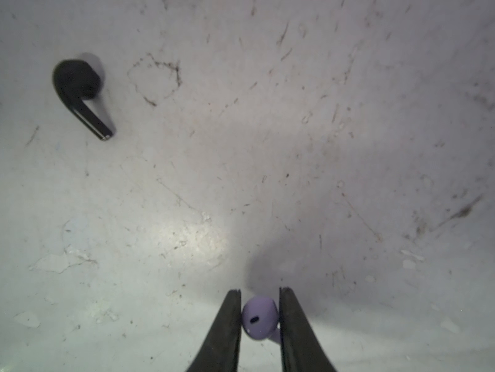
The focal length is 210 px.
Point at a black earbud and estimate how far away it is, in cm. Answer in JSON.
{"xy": [77, 80], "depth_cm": 8.9}
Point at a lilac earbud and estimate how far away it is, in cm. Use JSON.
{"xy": [260, 312], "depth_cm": 9.0}
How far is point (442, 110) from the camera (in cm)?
8.5
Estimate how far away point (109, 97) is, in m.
0.098
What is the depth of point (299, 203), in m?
0.097
